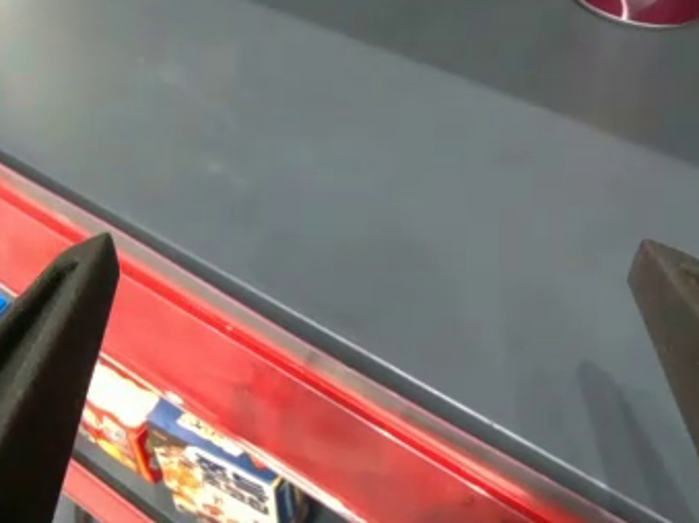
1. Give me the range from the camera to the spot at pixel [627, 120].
Around 299 mm.
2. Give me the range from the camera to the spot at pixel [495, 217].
Around 256 mm.
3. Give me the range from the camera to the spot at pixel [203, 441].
Around 461 mm.
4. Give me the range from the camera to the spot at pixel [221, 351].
Around 226 mm.
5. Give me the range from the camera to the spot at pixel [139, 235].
Around 242 mm.
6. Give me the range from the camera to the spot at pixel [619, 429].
Around 205 mm.
